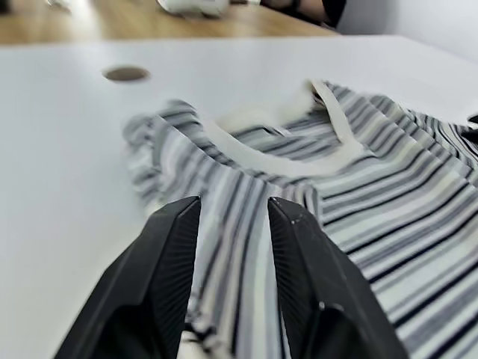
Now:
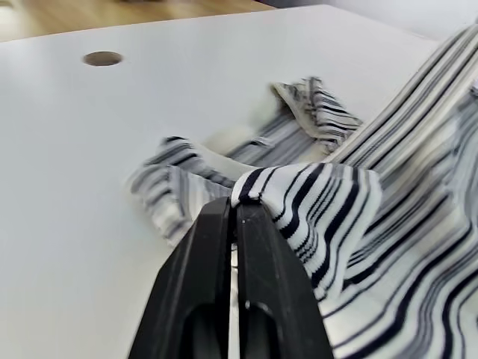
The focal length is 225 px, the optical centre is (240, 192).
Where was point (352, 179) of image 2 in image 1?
moved
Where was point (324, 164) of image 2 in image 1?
moved
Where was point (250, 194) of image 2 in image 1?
moved
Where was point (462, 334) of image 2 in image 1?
out of view
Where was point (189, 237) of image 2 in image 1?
on the gripper
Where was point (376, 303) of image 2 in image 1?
out of view
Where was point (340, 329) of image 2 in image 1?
out of view
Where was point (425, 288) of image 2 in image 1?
out of view
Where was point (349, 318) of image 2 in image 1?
out of view
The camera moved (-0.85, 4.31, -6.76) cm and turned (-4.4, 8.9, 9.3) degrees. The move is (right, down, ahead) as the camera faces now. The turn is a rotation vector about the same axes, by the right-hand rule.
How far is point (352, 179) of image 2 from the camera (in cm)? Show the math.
Same point in image 1: it moved, so can't triangulate
Depth: about 10.8 cm
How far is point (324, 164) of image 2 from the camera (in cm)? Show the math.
Same point in image 1: it moved, so can't triangulate
Depth: about 11.0 cm
